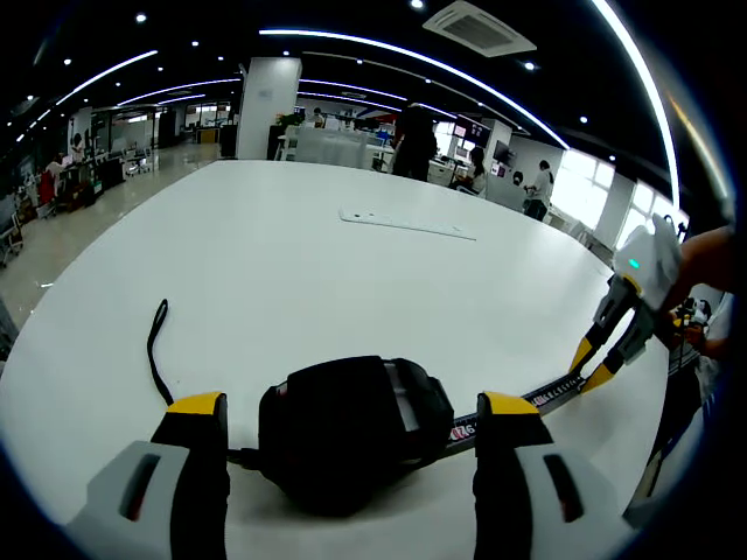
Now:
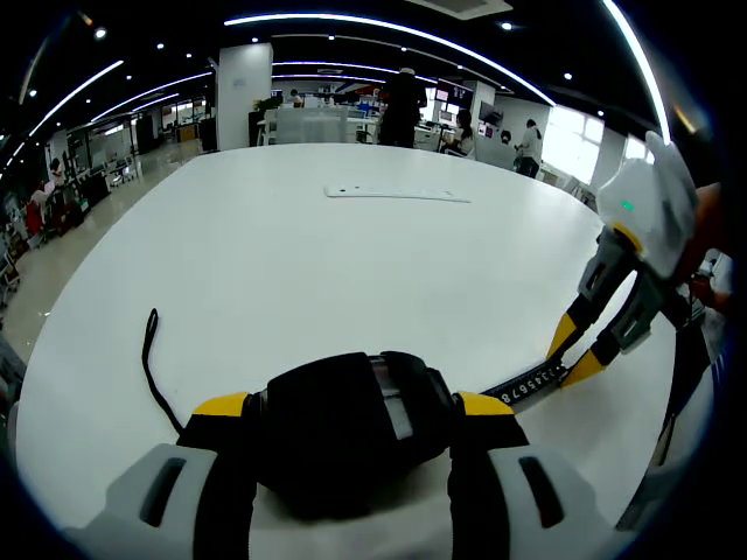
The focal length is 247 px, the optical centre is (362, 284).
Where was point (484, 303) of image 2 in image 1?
[482, 335]
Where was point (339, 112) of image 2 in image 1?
[358, 137]
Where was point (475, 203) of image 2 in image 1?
[481, 241]
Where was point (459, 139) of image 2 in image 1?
[471, 176]
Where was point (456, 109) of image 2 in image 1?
[472, 146]
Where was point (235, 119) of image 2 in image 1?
[256, 130]
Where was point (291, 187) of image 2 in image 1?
[307, 205]
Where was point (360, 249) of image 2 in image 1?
[369, 272]
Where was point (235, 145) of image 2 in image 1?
[253, 155]
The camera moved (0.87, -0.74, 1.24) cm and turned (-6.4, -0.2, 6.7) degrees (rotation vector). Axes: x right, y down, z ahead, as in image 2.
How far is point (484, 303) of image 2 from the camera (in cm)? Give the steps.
Match in image 1: (482, 335)
Lens distortion: too large to triangulate
Depth ≈ 23.0 cm
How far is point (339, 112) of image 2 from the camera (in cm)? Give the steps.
Match in image 1: (358, 137)
Lens distortion: too large to triangulate
Depth ≈ 129.1 cm
